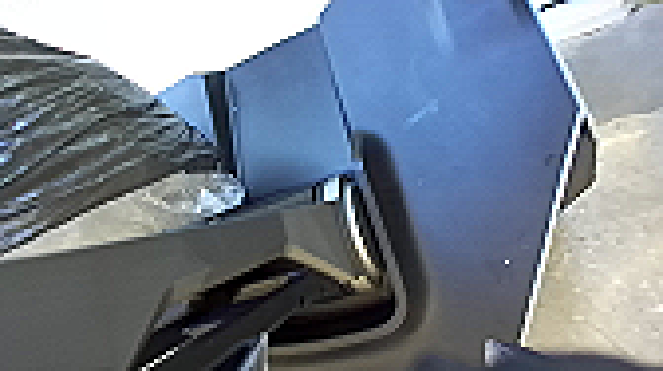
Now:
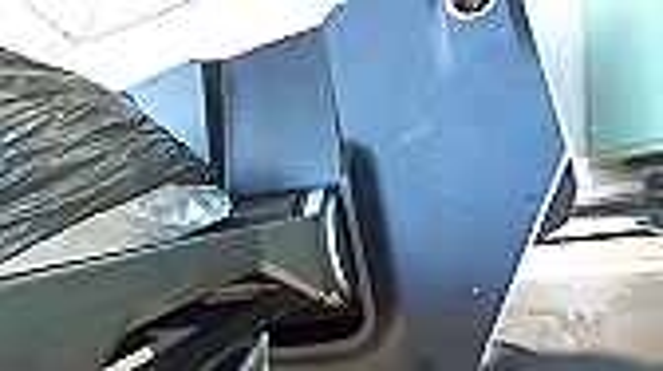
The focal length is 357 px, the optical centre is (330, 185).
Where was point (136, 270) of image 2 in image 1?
[171, 253]
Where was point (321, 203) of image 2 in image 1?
[338, 190]
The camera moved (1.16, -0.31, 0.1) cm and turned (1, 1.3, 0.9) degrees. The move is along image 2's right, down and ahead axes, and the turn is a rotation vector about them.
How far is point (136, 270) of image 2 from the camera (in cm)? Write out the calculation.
Match in image 1: (171, 253)
Lens distortion: small
Without the rotation = (171, 253) rotated by (-1, -1.3, -0.9) degrees = (162, 263)
Disparity in x = 162 - 136 = 26 px
Pixels from centre = 162 - 330 = -168 px
Depth = (focal length * move right - pixels from centre * move ahead) / disparity = (357 * 1.16 - (-168) * 0.1) / 26 = (414.12 - (-16.8)) / 26 = 430.92 / 26 = 16.6 cm
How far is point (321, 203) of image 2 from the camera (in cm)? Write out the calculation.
Match in image 1: (338, 190)
Lens distortion: small
Without the rotation = (338, 190) rotated by (-1, -1.3, -0.9) degrees = (330, 196)
Disparity in x = 330 - 321 = 9 px, too small to triangulate
Estimated depth ≈ 36.8 cm
